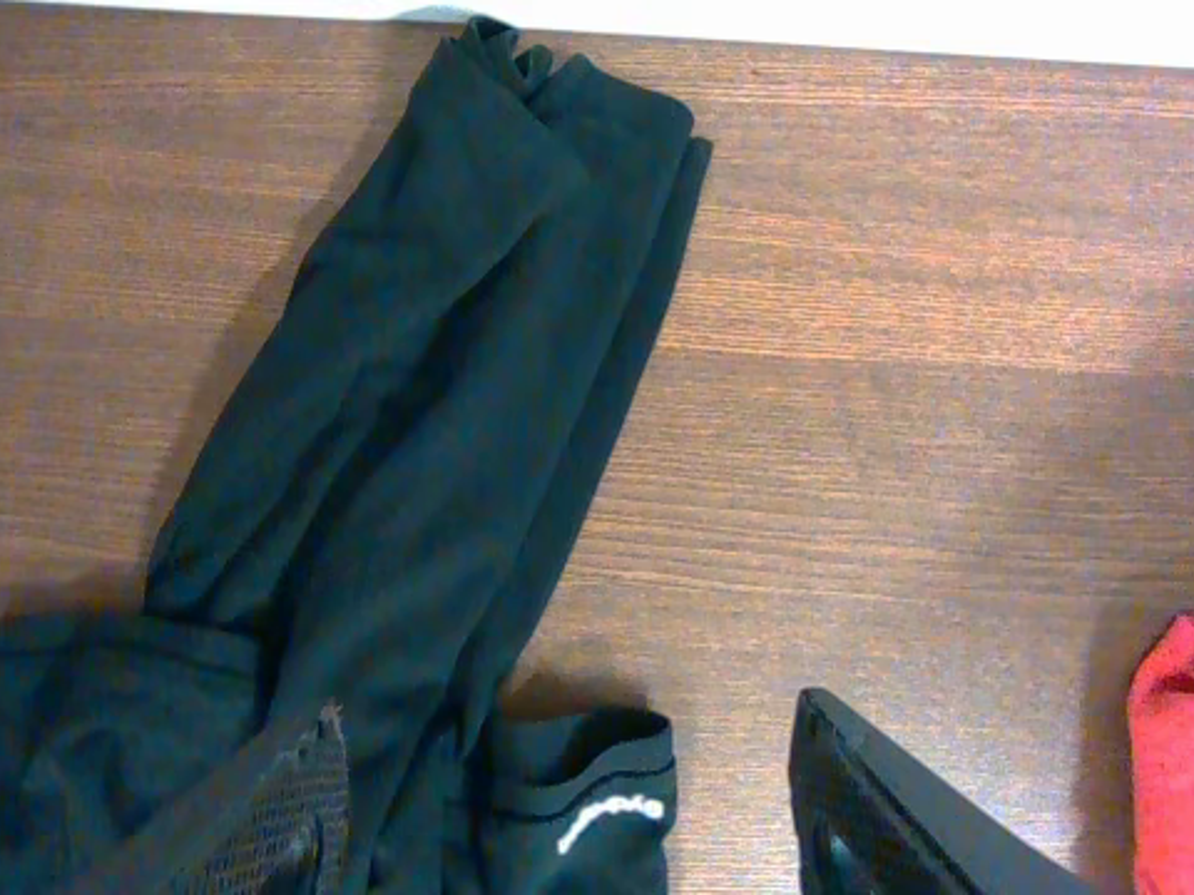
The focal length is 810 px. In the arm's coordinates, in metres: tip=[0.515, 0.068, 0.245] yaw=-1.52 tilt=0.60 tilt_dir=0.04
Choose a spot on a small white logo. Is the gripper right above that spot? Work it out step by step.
Small white logo: at (618, 804)
Where the gripper would land: (566, 610)
Offset right in the picture ≈ 0.021 m
Offset up in the picture ≈ -0.075 m
Picture right, in the arm's axes = (cos(yaw), sin(yaw)) = (cos(-1.52), sin(-1.52)) = (0.051, -0.999)
Picture up, in the arm's axes = (-sin(yaw), cos(yaw)) = (0.999, 0.051)
Move = offset right × picture right + offset up × picture up = 0.021 × (0.051, -0.999) + (-0.075) × (0.999, 0.051) = (-0.074, -0.025) m
Goal = tip + move = (0.515, 0.068) + (-0.074, -0.025) = (0.441, 0.043) m
Length of the move = √((-0.074)² + (-0.025)²) = 0.078 m
Lined up (within 0.02 m)? 0.078 ≥ 0.02, so no
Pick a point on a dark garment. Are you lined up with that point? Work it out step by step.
Dark garment: at (369, 533)
Where the gripper would land: (566, 610)
Offset right in the picture ≈ -0.080 m
Offset up in the picture ≈ 0.031 m
Picture right, in the arm's axes = (cos(yaw), sin(yaw)) = (cos(-1.52), sin(-1.52)) = (0.051, -0.999)
Picture up, in the arm's axes = (-sin(yaw), cos(yaw)) = (0.999, 0.051)
Move = offset right × picture right + offset up × picture up = -0.080 × (0.051, -0.999) + 0.031 × (0.999, 0.051) = (0.027, 0.082) m
Goal = tip + move = (0.515, 0.068) + (0.027, 0.082) = (0.542, 0.150) m
Length of the move = √(0.027² + 0.082²) = 0.086 m
Lined up (within 0.02 m)? 0.086 ≥ 0.02, so no
